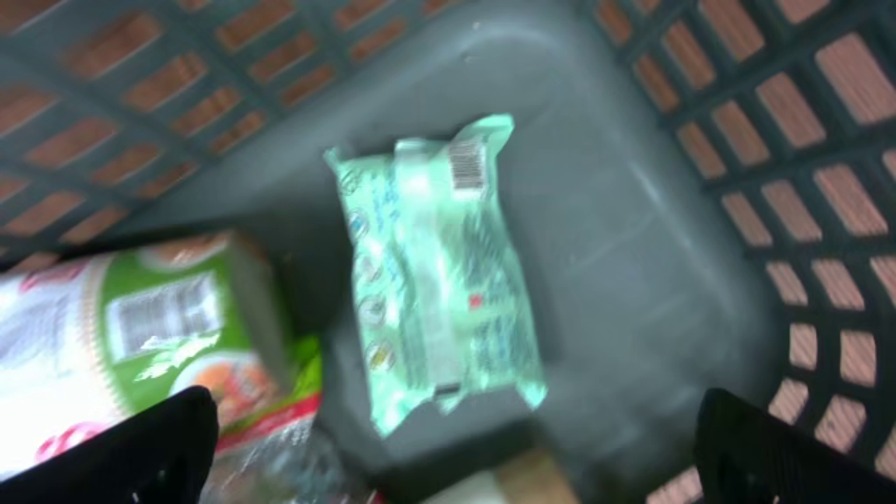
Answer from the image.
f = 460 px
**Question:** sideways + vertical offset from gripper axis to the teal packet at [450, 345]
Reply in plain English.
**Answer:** The alignment correction needed for the teal packet at [450, 345] in gripper coordinates is 1 mm to the right and 42 mm down.

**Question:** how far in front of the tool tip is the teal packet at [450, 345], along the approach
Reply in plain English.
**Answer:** Counting only the direction the gripper points, the teal packet is ahead of the jaw tips by 79 mm.

